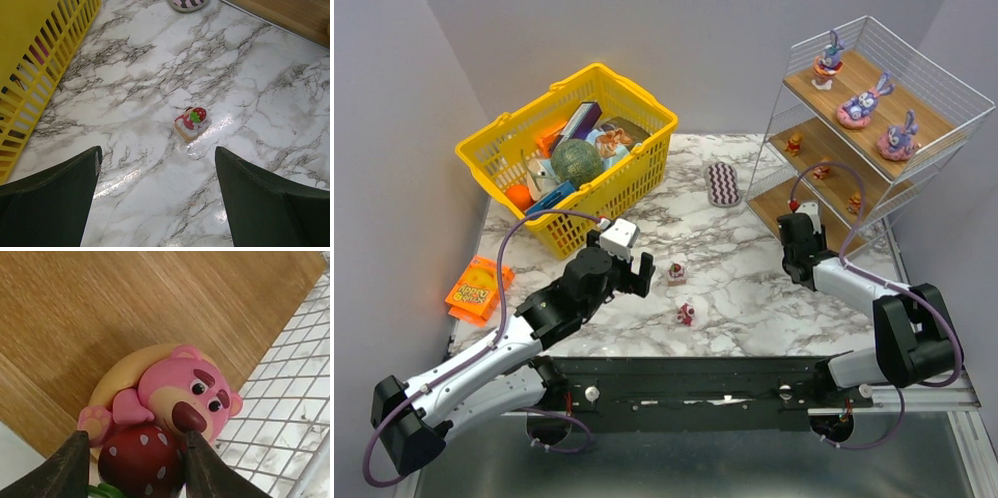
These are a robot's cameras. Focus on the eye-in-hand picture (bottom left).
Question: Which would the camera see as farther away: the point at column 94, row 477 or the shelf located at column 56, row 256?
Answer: shelf located at column 56, row 256

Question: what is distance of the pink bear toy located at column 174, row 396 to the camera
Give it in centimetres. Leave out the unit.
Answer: 14.8

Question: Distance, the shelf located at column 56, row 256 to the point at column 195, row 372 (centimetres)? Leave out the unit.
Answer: 7.8

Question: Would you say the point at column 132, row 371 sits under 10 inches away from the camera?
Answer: Yes.

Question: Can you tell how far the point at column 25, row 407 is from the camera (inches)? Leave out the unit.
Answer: 6.7

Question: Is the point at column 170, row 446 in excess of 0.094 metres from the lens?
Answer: Yes.

